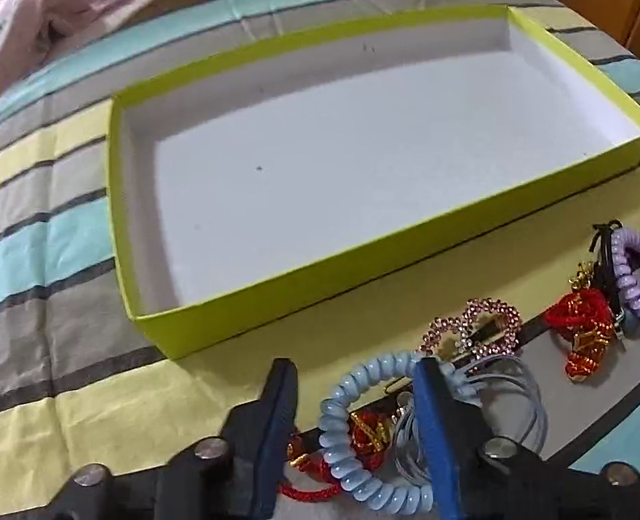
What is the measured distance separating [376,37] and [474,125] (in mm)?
89

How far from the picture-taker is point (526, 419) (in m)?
0.13

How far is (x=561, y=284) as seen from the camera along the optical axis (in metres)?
0.16

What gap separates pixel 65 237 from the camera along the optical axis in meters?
0.18

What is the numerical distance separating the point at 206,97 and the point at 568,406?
24.1cm

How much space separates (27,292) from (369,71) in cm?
23.4

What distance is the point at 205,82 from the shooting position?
218mm

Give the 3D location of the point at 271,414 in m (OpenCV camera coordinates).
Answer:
(-0.011, 0.034, 0.087)

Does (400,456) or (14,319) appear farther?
(14,319)

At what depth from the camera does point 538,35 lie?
0.23 m

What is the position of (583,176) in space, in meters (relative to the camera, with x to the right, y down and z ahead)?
(0.129, -0.042, 0.170)

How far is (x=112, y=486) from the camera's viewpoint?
65mm

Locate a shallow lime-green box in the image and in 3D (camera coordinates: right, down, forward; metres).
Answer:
(355, 261), at (0.012, 0.001, 0.143)

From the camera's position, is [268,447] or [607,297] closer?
[268,447]

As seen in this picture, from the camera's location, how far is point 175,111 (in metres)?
0.22

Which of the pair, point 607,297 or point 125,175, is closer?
point 607,297

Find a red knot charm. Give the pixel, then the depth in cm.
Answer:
(581,324), 13.3 cm

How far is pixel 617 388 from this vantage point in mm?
132

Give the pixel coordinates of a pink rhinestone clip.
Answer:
(473, 327)

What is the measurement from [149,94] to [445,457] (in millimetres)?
227

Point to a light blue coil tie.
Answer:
(363,425)
